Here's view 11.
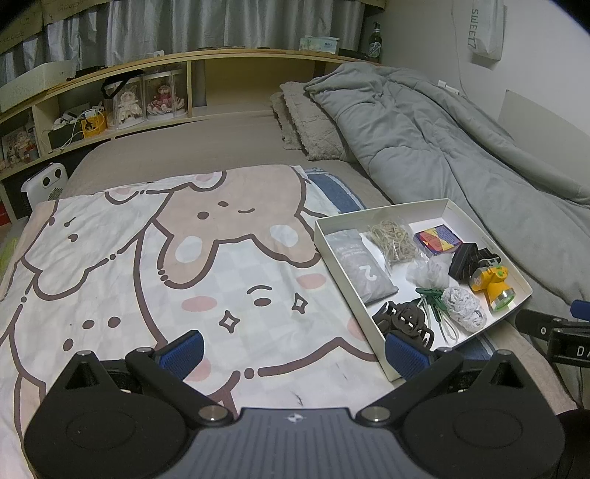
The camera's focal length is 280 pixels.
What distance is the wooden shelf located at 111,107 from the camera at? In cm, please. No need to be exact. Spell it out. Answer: eighty-one centimetres
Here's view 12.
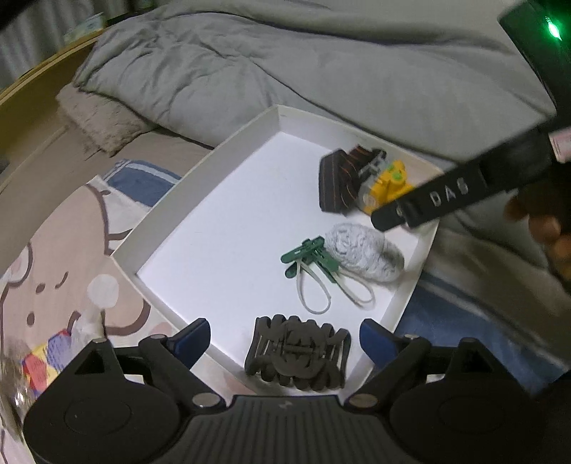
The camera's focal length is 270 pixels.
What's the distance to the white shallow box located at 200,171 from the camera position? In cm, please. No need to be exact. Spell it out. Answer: thirty centimetres
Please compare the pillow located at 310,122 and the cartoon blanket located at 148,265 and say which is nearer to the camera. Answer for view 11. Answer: the cartoon blanket
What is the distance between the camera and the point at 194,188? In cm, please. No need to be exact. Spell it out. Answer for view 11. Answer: fifty-six centimetres
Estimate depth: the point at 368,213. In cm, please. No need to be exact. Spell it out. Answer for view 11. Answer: forty-six centimetres
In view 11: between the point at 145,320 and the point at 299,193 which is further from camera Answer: the point at 299,193
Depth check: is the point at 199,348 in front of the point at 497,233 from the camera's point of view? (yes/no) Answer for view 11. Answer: yes
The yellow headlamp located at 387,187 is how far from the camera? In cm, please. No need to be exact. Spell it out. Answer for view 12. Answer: twenty-seven centimetres
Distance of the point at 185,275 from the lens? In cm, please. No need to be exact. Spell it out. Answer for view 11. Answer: thirty-nine centimetres
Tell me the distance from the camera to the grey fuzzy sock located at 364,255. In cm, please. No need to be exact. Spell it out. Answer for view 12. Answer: twenty-four centimetres
